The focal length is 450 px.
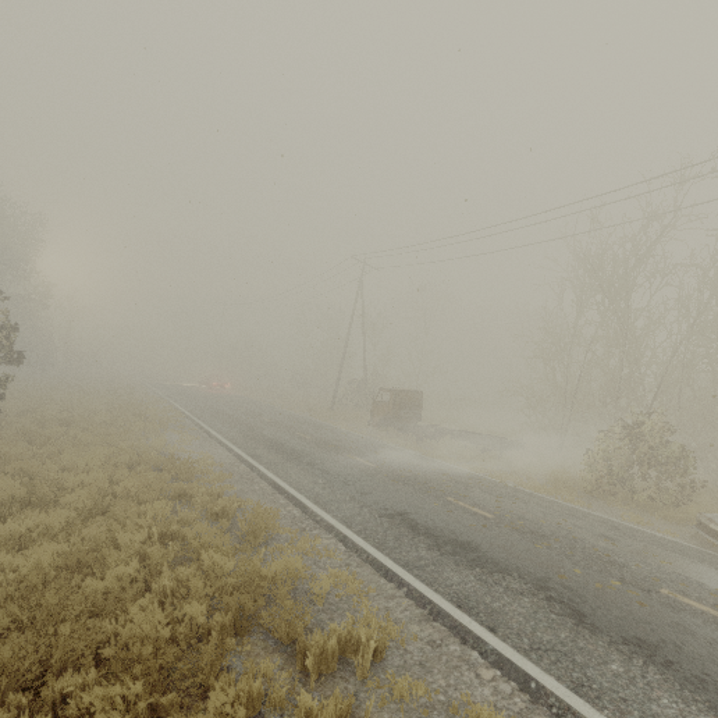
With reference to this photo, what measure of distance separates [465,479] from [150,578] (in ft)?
33.3

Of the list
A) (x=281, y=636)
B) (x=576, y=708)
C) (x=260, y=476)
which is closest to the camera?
(x=576, y=708)

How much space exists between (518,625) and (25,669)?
19.0 feet

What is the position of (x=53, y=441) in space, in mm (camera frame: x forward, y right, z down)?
(13446, -9723, 2680)

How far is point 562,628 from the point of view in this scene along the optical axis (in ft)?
19.4

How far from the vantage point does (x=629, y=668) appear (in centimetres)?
519

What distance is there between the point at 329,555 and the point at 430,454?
454 inches

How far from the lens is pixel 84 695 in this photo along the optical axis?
3.69 m

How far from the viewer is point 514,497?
41.0 ft

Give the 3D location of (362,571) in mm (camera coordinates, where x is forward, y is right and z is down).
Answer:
(7324, 39, 3593)

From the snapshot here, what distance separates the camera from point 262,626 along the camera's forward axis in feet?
18.1

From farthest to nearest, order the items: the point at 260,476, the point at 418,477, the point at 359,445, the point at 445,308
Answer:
the point at 445,308
the point at 359,445
the point at 418,477
the point at 260,476

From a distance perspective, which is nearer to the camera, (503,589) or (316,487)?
(503,589)

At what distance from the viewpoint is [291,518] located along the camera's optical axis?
9561mm

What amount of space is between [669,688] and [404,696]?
295 cm

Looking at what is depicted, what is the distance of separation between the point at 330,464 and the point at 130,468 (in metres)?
6.05

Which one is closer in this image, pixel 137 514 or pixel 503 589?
pixel 503 589

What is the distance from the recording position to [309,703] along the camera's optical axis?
156 inches

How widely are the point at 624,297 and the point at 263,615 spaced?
790 inches

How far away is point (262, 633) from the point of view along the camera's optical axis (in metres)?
5.36

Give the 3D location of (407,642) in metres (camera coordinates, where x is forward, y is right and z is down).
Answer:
(5.55, 0.60, 3.63)

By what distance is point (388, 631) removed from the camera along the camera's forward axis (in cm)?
565
